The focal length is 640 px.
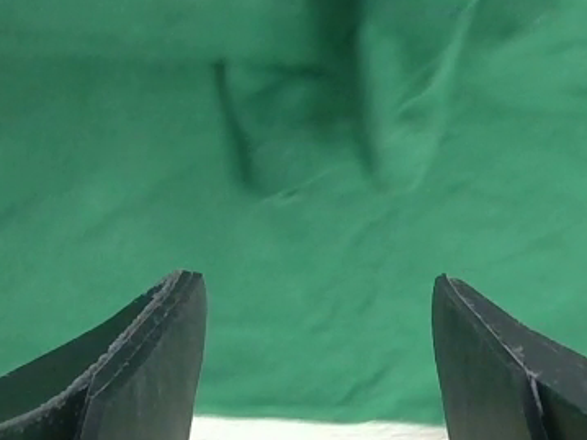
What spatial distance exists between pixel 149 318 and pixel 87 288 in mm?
138

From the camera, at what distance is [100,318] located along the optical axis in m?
0.25

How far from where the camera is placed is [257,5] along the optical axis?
23.0cm

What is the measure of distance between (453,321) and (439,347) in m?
0.02

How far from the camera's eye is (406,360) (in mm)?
308

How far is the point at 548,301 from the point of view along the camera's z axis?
1.097 ft

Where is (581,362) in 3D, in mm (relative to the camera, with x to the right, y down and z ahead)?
(42, 21, 91)

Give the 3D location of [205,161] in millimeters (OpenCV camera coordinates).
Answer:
(-34, -23, 252)

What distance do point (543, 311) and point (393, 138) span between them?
180mm

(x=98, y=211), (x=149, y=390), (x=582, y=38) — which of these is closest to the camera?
(x=149, y=390)

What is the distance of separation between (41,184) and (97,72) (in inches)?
1.74

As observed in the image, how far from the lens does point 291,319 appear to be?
28.1 centimetres

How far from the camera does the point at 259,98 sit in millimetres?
250

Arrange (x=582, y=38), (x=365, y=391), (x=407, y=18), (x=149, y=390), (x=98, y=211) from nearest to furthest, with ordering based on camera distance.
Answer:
(x=149, y=390)
(x=407, y=18)
(x=582, y=38)
(x=98, y=211)
(x=365, y=391)

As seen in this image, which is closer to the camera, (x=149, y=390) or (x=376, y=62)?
(x=149, y=390)

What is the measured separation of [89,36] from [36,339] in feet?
0.37

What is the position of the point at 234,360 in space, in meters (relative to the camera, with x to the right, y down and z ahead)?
(-0.025, 0.059, 0.275)

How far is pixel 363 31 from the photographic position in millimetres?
194

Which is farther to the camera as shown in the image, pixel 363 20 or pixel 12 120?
pixel 12 120

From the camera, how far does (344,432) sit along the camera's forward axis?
304 mm

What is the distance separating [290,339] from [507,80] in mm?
144

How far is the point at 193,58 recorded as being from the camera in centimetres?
24.2
